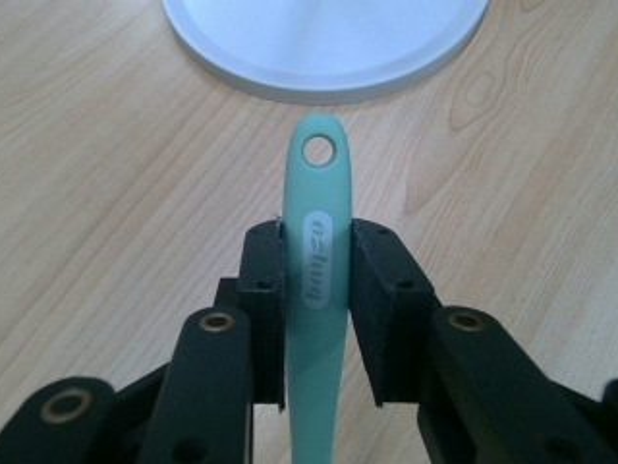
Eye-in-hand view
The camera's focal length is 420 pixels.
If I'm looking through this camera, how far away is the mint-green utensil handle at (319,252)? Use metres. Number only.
0.096

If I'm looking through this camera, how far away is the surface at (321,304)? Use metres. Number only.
0.097

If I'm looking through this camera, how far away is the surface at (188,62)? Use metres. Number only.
0.249

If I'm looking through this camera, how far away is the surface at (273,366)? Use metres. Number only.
0.079

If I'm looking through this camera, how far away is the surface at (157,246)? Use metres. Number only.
0.209

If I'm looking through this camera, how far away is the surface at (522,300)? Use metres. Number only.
0.201

